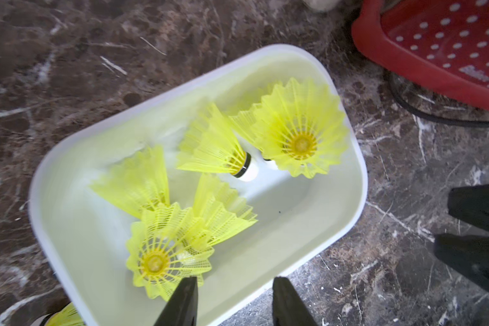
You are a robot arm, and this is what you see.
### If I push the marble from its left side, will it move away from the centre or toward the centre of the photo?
Toward the centre.

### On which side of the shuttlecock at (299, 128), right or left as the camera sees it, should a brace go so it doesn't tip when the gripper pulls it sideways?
Left.

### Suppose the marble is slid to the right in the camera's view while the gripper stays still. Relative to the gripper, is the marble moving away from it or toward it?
Toward it.

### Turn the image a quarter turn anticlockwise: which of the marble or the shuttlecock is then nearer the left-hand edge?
The marble.

